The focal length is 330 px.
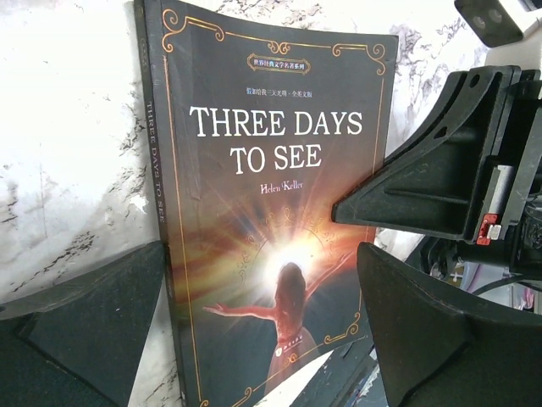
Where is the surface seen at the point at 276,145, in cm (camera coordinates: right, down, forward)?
(0.1, -3.4, 18.1)

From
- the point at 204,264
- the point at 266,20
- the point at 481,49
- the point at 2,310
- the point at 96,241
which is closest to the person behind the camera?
the point at 2,310

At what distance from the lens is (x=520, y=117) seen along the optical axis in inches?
7.15

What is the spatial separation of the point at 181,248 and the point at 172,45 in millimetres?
88

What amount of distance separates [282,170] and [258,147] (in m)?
0.021

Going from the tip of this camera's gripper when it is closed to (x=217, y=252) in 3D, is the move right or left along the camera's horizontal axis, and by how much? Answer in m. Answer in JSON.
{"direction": "left", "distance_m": 0.021}

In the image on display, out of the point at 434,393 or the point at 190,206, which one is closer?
the point at 434,393

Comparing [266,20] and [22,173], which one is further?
[266,20]

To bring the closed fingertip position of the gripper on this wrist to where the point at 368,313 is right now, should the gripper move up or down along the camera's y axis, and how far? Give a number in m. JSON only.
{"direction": "down", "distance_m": 0.023}

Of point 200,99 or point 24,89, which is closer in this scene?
point 24,89

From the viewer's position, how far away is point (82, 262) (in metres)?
0.130

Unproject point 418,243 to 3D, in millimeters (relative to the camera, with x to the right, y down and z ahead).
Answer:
(162, 40, 370)

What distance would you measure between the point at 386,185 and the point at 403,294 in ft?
0.414

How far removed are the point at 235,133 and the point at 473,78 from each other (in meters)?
0.141

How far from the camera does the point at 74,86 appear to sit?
12.3cm

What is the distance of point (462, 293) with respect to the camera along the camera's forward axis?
0.087m

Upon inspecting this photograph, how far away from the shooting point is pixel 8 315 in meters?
0.070

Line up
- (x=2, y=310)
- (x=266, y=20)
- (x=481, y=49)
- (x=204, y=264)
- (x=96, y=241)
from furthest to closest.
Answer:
1. (x=481, y=49)
2. (x=266, y=20)
3. (x=204, y=264)
4. (x=96, y=241)
5. (x=2, y=310)

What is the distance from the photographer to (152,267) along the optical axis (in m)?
0.137

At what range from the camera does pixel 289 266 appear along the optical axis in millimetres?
203

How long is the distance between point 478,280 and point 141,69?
0.537 m

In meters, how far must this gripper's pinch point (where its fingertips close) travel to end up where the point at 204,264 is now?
0.031

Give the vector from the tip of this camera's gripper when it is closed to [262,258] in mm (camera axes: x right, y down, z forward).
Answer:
(1, 10, 39)

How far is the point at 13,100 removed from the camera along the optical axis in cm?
11.1

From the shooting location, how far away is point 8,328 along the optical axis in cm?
6.2

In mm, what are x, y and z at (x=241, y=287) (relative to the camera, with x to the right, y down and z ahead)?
(-17, 43, 179)

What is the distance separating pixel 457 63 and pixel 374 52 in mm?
281
